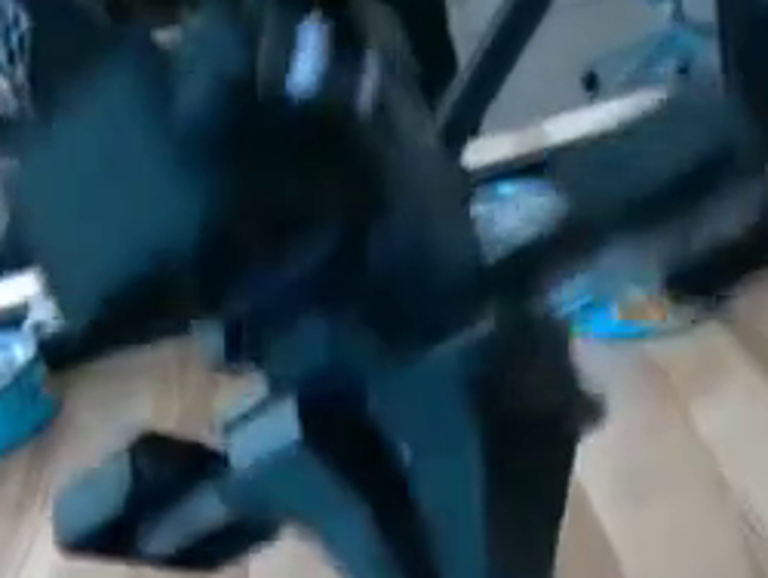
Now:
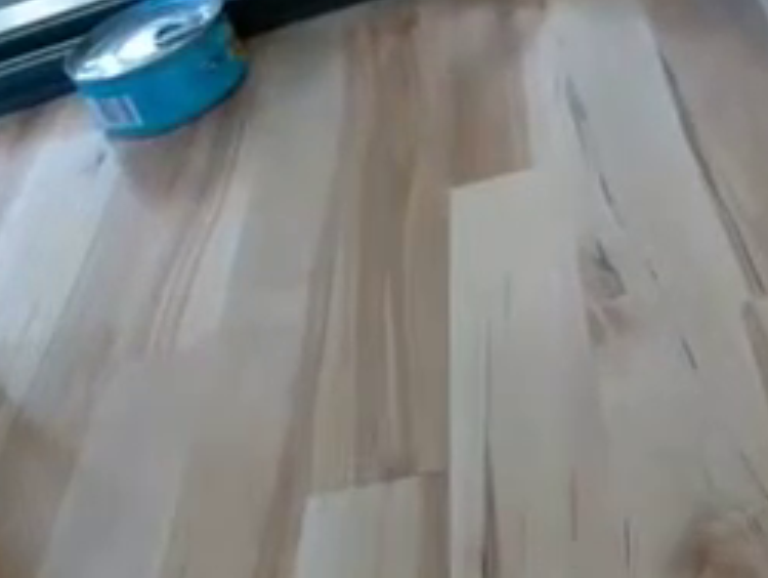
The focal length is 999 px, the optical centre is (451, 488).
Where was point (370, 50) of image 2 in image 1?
[178, 383]
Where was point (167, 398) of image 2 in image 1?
out of view
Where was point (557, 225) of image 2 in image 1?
hidden
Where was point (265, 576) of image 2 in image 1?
out of view
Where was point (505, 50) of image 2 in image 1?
hidden
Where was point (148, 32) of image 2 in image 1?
out of view
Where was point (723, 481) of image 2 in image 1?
out of view
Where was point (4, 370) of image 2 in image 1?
out of view
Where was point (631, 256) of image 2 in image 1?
out of view
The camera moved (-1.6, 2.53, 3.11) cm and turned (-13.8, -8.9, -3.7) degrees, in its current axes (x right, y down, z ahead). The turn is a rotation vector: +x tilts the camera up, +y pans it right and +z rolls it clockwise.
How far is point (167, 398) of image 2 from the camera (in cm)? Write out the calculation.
Match in image 1: out of view, so can't triangulate
Estimated depth ≈ 34.4 cm
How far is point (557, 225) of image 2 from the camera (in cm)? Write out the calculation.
Match in image 1: hidden, so can't triangulate
Estimated depth ≈ 34.3 cm
